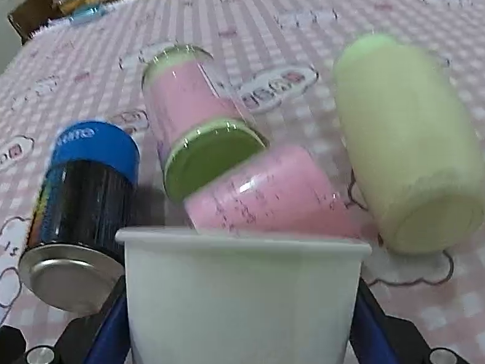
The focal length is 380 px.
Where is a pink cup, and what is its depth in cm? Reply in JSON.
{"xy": [282, 193], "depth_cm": 16.7}
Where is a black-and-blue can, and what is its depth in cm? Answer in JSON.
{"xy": [71, 262], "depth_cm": 17.1}
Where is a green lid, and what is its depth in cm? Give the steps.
Position in the image: (217, 145)
Edges: (164, 179), (248, 126)
Size in the image = √((248 − 164)² + (179 − 126)²) = 99 px
Physical size ≈ 5.6 cm
Depth = focal length × physical size ÷ size in the image = 380 × 5.6 ÷ 99 = 21.5 cm
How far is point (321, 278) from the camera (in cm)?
9.3
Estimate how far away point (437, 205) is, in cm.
15.7
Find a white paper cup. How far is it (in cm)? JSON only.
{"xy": [238, 323], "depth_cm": 8.8}
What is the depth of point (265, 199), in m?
0.169
